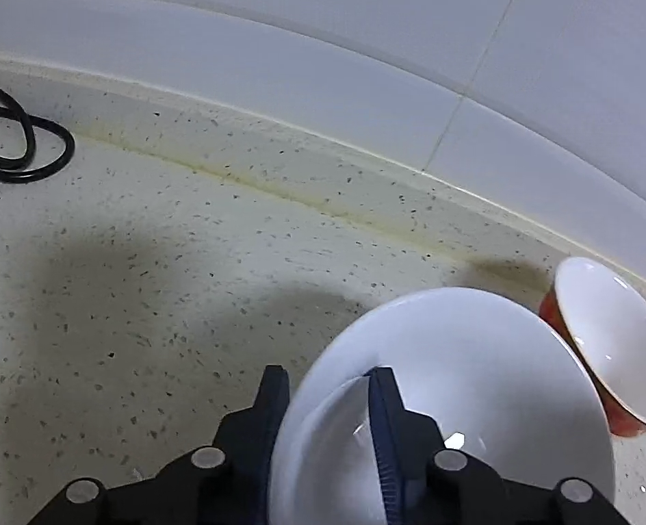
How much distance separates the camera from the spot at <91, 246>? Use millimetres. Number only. 178
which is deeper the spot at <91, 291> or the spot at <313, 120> spot at <313, 120>
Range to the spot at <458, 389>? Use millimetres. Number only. 137
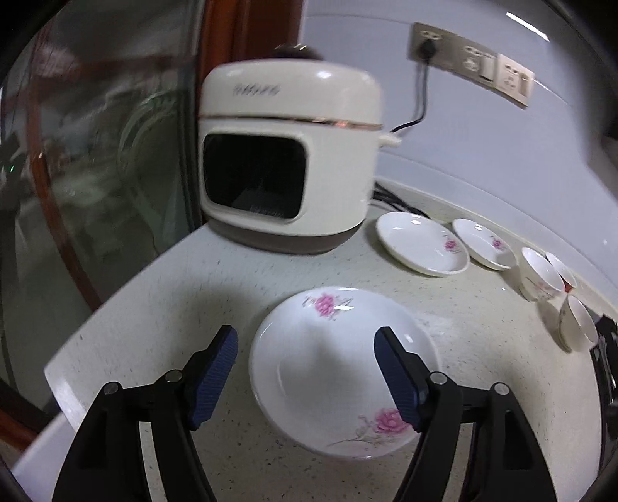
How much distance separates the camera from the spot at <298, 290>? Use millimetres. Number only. 238
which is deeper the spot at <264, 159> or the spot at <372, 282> spot at <372, 282>
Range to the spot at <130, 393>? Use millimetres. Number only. 63
